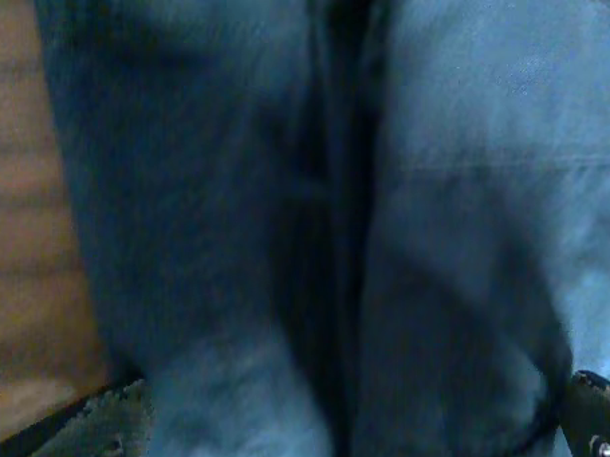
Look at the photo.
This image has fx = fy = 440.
In the pointing direction, the distance still to close between the jaws and the garment at (311,156) is 3.7 centimetres.
To reach the garment at (311,156), the hand has to go left.
In my own camera frame, to point at the garment at (311,156) I have to go up.
